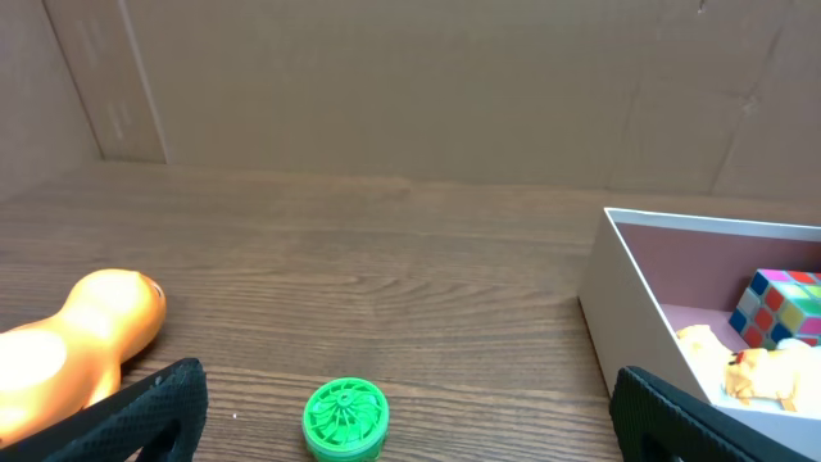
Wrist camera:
**I want to touch the green disc. How should I move, in my own frame?
[1] left by 0.038 metres, down by 0.131 metres, forward by 0.099 metres
[2] right by 0.038 metres, up by 0.131 metres, forward by 0.099 metres
[3] right by 0.038 metres, down by 0.131 metres, forward by 0.099 metres
[4] left by 0.038 metres, up by 0.131 metres, forward by 0.099 metres**
1

**Please say distance from gripper finger tip until the colour-tiled puzzle cube.
[1] 1.556 metres
[2] 0.330 metres
[3] 3.379 metres
[4] 0.716 metres**
2

